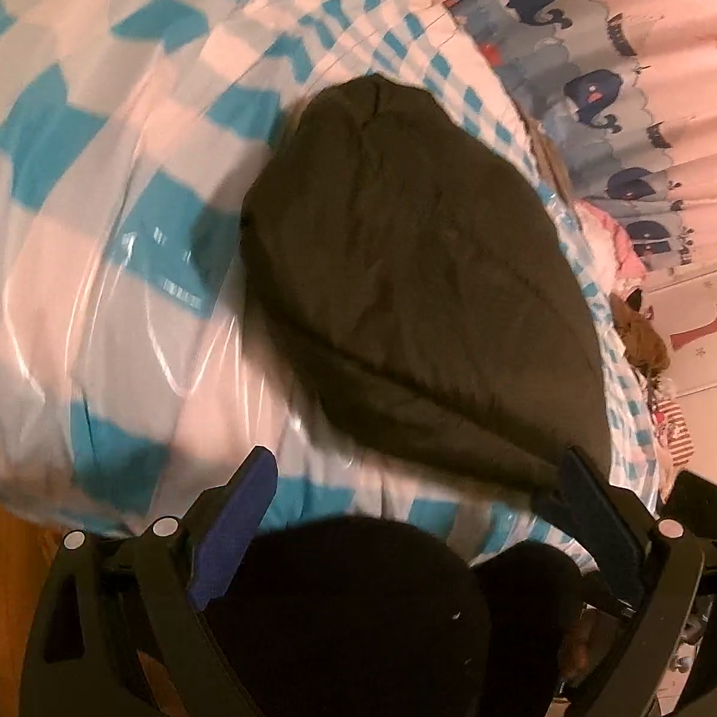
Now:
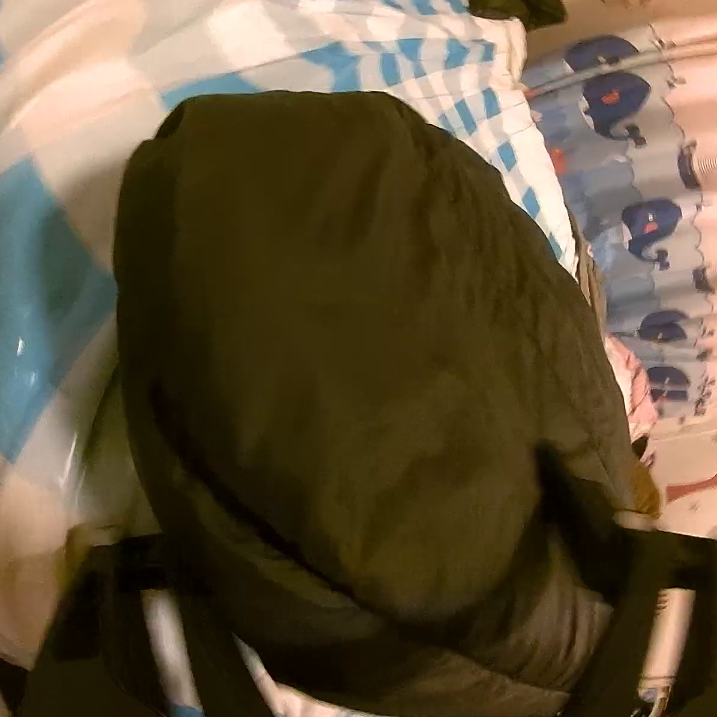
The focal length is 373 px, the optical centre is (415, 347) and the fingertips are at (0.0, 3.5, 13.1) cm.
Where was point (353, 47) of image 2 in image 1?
[294, 30]
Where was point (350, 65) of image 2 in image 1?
[298, 46]
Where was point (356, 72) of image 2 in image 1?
[304, 50]
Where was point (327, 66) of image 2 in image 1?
[284, 55]
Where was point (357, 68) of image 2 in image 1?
[303, 46]
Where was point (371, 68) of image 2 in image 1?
[312, 41]
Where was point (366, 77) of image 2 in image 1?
[312, 50]
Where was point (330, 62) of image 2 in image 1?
[285, 51]
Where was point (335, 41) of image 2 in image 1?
[281, 32]
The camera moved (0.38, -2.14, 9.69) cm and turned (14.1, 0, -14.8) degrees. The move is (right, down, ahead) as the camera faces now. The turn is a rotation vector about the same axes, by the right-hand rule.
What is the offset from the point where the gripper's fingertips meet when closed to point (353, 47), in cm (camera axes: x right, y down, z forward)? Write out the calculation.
In image 1: (294, 30)
Lens distortion: too large to triangulate
Estimated depth ≈ 19.4 cm
Right of the camera ≈ -4.3 cm
Down from the camera ≈ -20.9 cm
From the fingertips = (right, down, depth) - fingertips = (-4.3, -20.9, 19.4) - (0.0, 3.5, 13.1) = (-4.3, -24.4, 6.3) cm
Between the fingers? no
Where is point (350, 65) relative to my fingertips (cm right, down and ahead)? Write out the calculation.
In image 1: (298, 46)
Lens distortion: too large to triangulate
Estimated depth ≈ 18.9 cm
Right of the camera ≈ -4.2 cm
Down from the camera ≈ -18.4 cm
From the fingertips = (right, down, depth) - fingertips = (-4.2, -18.4, 18.9) - (0.0, 3.5, 13.1) = (-4.2, -21.9, 5.8) cm
Between the fingers? no
